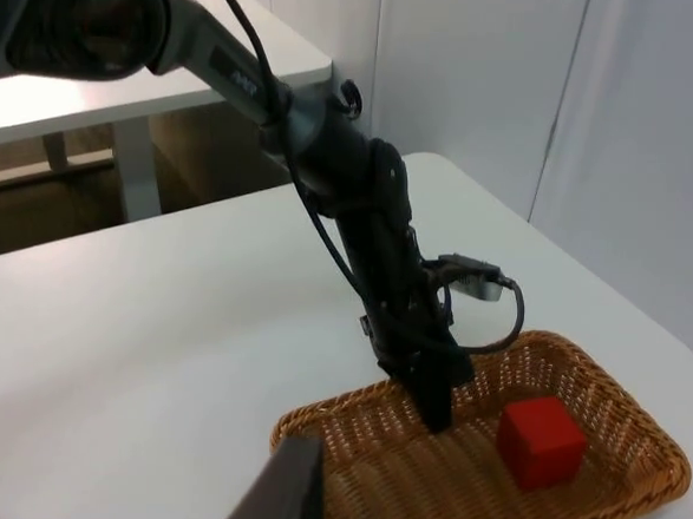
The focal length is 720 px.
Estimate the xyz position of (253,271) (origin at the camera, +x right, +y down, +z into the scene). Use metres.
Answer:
(-0.109, 0.015, 0.844)

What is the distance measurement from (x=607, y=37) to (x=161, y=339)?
22.42 inches

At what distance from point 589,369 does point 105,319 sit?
19.23 inches

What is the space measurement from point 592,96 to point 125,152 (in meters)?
0.823

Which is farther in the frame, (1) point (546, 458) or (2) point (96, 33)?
(1) point (546, 458)

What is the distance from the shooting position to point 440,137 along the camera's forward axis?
3.624 feet

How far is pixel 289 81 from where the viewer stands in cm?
129.7

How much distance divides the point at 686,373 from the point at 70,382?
2.054ft

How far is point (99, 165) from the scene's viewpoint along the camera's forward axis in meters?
2.512

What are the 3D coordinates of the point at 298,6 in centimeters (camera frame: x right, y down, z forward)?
(-9.2, -48.1, 139.8)

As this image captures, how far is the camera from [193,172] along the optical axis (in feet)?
7.513

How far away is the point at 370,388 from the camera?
621 mm

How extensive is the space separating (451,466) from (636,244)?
0.372 m

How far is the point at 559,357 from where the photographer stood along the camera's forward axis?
26.68 inches

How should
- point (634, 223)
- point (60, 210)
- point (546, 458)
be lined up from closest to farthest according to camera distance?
point (546, 458), point (634, 223), point (60, 210)

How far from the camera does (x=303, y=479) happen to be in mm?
95

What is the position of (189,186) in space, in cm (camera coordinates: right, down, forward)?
(-50.7, -23.4, 234.7)

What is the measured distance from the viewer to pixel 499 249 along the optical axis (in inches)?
36.13

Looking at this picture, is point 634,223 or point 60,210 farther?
point 60,210

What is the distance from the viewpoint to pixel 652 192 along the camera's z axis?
78.7 cm

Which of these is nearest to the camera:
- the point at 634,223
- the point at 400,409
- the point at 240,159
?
the point at 400,409

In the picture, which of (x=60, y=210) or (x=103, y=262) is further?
(x=60, y=210)
